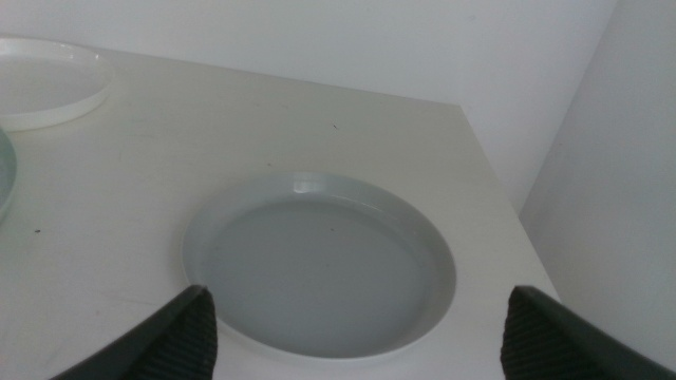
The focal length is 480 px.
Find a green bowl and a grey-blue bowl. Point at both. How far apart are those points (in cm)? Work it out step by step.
Green bowl: at (4, 168), depth ≈ 36.9 cm
Grey-blue bowl: at (316, 263), depth ≈ 34.1 cm
Offset across the image ≈ 25.1 cm
Depth offset = 36.9 - 34.1 = 2.8 cm
Total distance = √(offset across the image² + depth offset²) = √(25.1² + 2.8²) = 25.3 cm
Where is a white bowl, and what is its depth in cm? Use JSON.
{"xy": [43, 78], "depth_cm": 50.9}
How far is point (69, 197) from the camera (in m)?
0.360
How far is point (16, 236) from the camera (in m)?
0.320
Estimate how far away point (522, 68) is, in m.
0.617
